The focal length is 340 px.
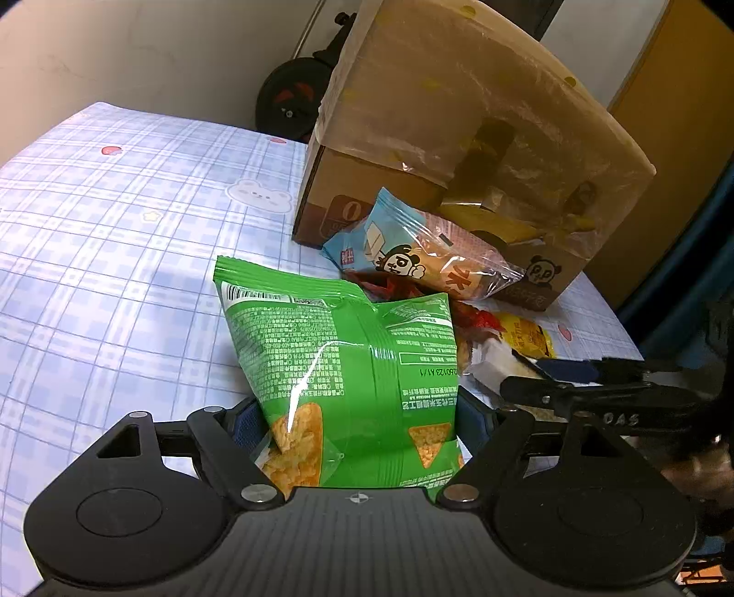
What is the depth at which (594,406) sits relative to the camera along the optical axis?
166 mm

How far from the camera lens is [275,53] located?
1096mm

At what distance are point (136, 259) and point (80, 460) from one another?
6.93 inches

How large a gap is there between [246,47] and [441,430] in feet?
4.630

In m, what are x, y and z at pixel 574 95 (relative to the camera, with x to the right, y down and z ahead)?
(0.165, -0.166, 0.188)

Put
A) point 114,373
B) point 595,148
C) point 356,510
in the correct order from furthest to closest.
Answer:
point 595,148 > point 114,373 > point 356,510

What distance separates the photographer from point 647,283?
0.615 m

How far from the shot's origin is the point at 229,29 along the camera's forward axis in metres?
0.838

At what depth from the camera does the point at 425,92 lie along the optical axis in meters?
0.198

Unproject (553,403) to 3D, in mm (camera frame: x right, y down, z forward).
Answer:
(123, 58, 189)

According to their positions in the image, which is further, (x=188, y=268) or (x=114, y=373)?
(x=188, y=268)

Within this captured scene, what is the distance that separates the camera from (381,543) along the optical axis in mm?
47

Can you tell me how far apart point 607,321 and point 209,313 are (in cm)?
56.0

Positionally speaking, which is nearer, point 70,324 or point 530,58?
point 70,324

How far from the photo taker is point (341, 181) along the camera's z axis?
24.7cm

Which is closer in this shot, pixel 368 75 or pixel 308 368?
pixel 308 368

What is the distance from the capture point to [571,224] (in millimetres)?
277

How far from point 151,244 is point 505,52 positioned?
0.283 meters

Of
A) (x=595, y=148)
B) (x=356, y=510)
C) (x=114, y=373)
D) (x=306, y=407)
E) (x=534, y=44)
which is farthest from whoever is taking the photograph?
(x=595, y=148)

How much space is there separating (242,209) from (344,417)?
22.6 cm

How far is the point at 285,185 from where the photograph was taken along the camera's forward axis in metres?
0.337

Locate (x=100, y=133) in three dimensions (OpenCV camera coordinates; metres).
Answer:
(-0.305, -0.209, 0.277)

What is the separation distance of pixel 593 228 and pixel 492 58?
19.9 cm
